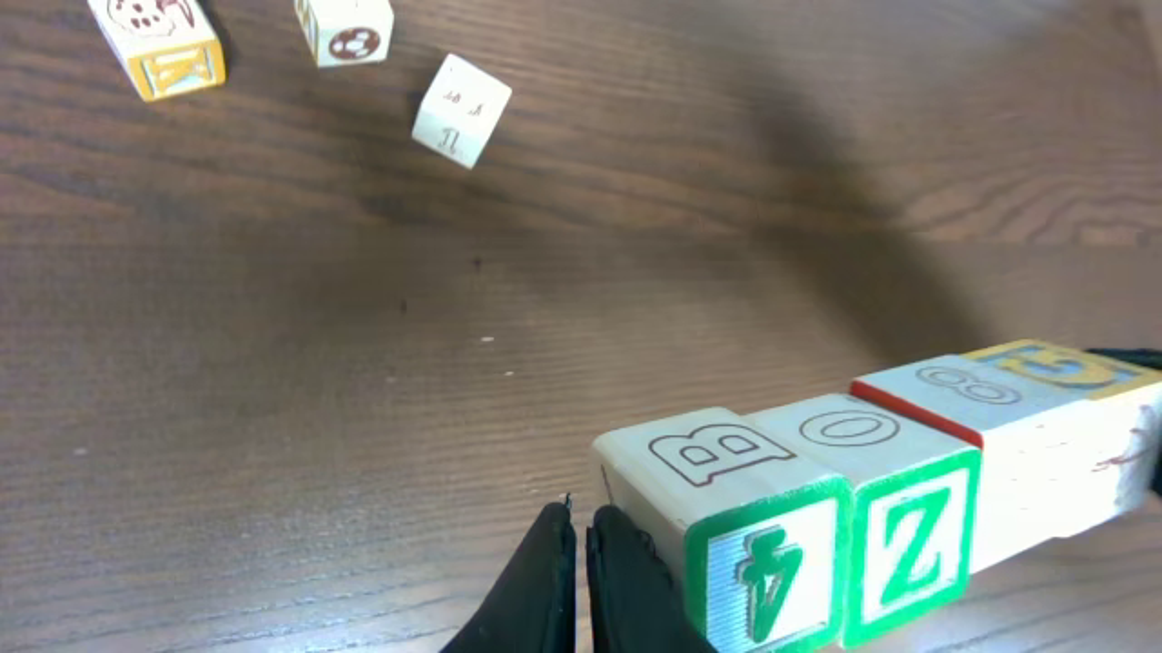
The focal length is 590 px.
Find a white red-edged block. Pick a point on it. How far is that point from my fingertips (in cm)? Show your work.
Where the fingertips would meet: at (578, 536), depth ≈ 9.5 cm
White red-edged block: at (972, 407), depth ≈ 10.9 cm
Forward = object depth - fingertip depth = 10.9 - 9.5 = 1.4 cm
Right of the fingertips ≈ 7.3 cm
Down from the fingertips ≈ -1.9 cm
Straight-line distance = √(forward² + right² + down²) = √(1.4² + 7.3² + (-1.9)²) = 7.7 cm
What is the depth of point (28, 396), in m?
0.190
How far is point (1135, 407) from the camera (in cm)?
11.7
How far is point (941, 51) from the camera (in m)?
0.467
